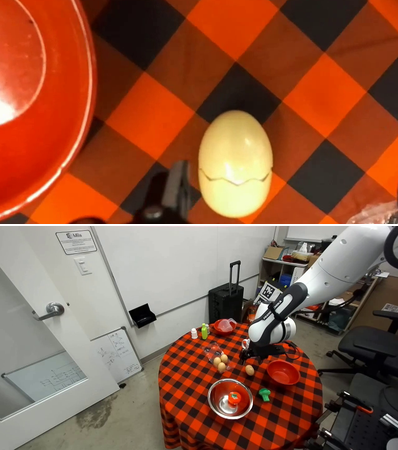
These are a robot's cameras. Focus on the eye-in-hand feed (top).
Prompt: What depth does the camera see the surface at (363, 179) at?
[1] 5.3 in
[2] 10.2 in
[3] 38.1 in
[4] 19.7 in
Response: 2

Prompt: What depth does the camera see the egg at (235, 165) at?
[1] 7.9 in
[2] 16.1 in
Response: 1

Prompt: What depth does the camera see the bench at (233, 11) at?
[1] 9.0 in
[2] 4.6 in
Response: 1

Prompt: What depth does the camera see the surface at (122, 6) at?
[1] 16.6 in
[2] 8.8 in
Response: 2

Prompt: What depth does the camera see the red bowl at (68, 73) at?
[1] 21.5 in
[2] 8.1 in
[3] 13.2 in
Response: 2

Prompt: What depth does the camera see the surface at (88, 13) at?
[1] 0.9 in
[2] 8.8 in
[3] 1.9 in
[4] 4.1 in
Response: 2

